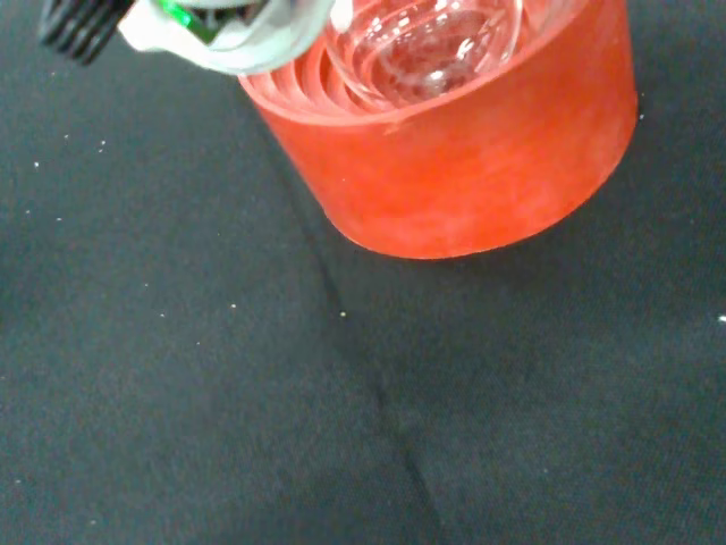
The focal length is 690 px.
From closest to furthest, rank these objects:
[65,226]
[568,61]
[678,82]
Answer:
1. [568,61]
2. [678,82]
3. [65,226]

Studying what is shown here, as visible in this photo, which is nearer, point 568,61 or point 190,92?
point 568,61

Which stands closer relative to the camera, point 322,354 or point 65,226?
point 322,354

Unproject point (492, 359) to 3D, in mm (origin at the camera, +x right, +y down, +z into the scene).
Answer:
(29, 20, 162)

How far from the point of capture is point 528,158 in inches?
6.11

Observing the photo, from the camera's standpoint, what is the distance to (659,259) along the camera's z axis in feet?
0.527

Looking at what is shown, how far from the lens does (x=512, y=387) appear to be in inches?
6.14

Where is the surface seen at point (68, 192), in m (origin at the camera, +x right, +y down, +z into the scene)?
(-0.109, -0.030, 0.257)

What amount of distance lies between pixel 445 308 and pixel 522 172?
39mm

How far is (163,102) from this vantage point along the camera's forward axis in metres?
0.267

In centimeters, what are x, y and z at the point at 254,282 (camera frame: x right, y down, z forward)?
(-3.2, 0.2, 20.1)

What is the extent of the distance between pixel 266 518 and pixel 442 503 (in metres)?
0.042

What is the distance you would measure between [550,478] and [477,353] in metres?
0.033

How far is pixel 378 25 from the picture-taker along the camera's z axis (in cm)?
17.3

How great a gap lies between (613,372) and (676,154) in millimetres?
62

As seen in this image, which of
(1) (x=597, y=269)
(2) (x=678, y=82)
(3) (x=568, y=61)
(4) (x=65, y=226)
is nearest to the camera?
(3) (x=568, y=61)

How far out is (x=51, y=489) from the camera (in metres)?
0.185

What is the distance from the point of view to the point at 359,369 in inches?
6.79

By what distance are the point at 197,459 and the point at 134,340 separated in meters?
0.048

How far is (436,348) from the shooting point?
6.63 inches

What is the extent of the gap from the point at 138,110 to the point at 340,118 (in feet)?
0.495

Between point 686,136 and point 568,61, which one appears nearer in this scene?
point 568,61

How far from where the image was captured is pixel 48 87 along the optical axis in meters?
0.304
